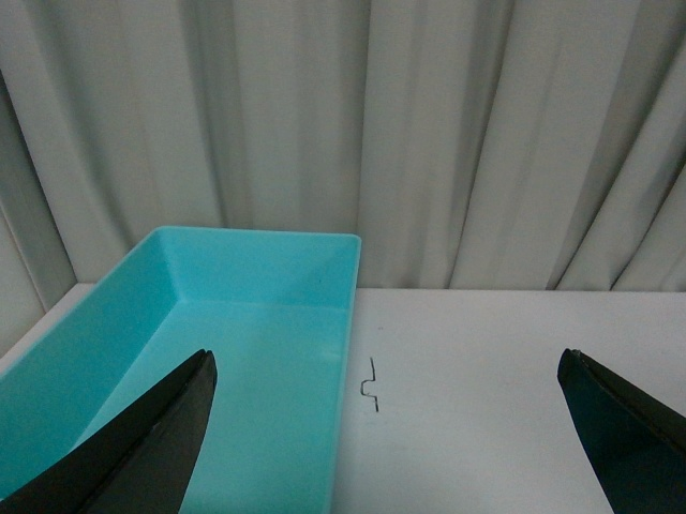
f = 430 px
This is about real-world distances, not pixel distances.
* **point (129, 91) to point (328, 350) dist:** 349 mm
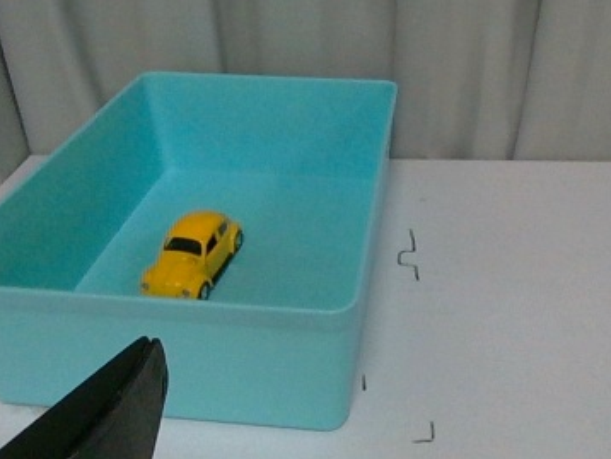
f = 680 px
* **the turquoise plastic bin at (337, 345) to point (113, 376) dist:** 277 mm
